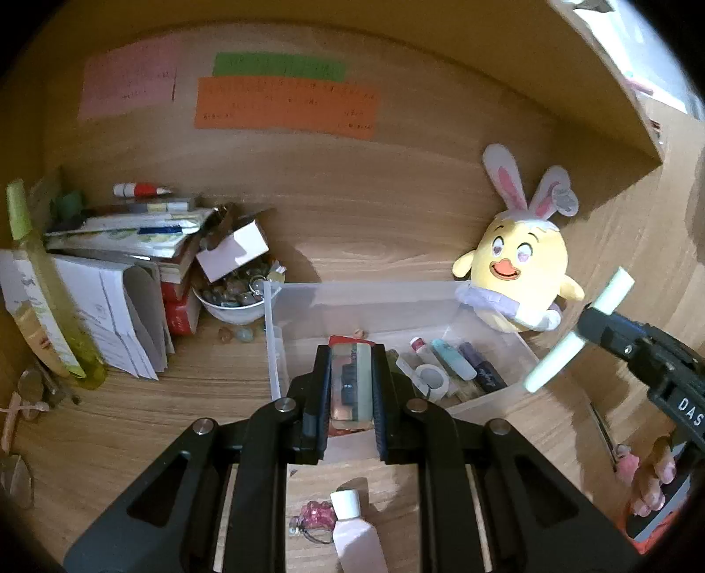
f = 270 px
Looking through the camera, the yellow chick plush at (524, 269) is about 306 millimetres away.
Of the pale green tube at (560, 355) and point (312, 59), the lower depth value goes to the pale green tube at (560, 355).
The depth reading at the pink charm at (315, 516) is 149 millimetres.
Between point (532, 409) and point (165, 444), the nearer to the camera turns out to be point (165, 444).
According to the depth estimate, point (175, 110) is 205 millimetres from the camera.
